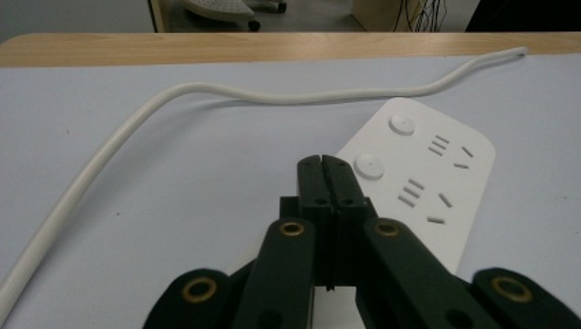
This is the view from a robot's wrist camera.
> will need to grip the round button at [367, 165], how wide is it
Best guess: 0.014 meters.
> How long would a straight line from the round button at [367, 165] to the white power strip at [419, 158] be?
0.032 meters
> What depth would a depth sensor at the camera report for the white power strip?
It's about 0.153 meters away.
